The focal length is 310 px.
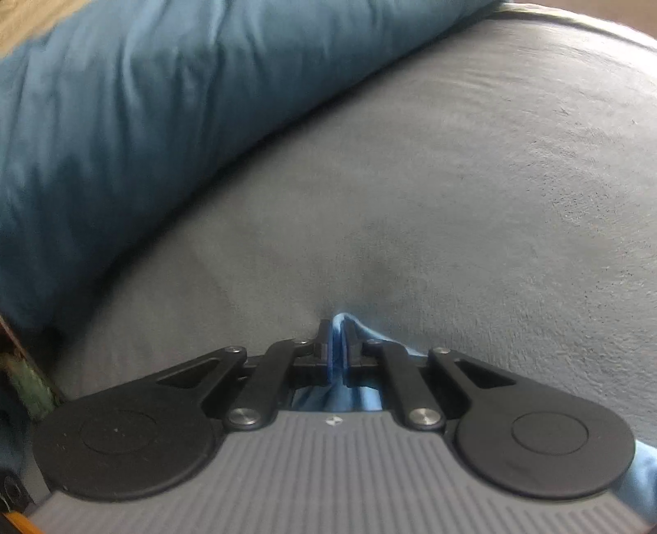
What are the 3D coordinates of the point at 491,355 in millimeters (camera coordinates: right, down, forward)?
(76, 42, 129)

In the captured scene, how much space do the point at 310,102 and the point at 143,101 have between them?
0.553ft

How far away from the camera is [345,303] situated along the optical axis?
17.6 centimetres

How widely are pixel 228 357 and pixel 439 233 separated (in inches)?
5.37

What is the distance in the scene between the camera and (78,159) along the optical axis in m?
0.196

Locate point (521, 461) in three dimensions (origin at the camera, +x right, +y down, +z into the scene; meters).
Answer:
(0.035, 0.036, 0.041)

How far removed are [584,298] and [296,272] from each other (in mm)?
174

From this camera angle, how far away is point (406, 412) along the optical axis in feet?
0.197

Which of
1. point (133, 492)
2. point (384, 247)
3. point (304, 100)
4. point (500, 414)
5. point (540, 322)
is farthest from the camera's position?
point (304, 100)

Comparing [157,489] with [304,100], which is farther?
[304,100]

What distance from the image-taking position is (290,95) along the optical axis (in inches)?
10.57

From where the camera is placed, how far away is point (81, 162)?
0.199 metres

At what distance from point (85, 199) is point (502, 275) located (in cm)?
33.5

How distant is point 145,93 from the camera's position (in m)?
0.211

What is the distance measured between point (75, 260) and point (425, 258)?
1.060 ft

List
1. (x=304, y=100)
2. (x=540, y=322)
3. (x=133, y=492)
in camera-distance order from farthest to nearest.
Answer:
(x=304, y=100) → (x=540, y=322) → (x=133, y=492)

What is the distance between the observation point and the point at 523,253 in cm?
14.4

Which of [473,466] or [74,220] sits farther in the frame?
[74,220]

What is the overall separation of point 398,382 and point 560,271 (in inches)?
4.78

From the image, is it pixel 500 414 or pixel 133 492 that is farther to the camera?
pixel 500 414

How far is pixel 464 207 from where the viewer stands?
6.87 inches

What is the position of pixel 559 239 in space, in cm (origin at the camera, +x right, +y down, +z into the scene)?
(12.8, -1.6, 13.8)

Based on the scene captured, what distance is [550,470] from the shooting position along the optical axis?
0.119 feet
